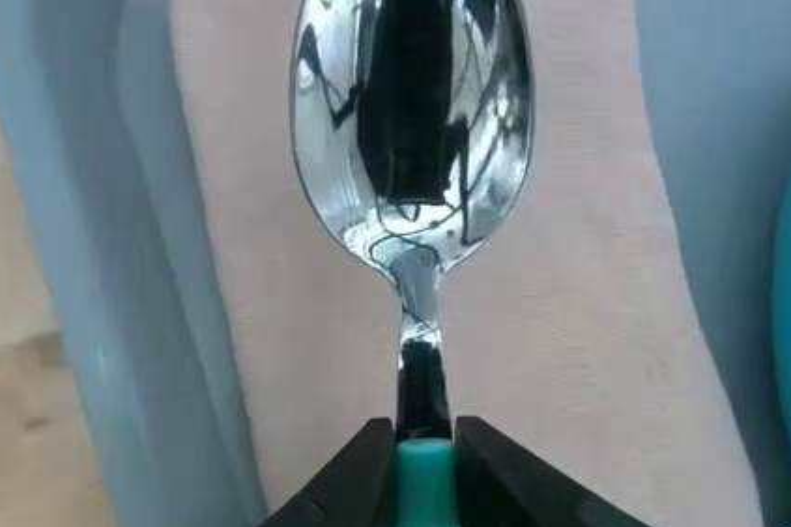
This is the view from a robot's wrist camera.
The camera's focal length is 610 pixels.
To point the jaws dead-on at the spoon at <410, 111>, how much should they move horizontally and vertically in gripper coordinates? Shift 5 millimeters left and 57 millimeters up.
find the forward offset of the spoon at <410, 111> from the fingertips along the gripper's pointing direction 6 millimeters or so.
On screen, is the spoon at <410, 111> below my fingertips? No.
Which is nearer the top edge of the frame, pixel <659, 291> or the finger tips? Pixel <659, 291> is nearer the top of the frame than the finger tips.
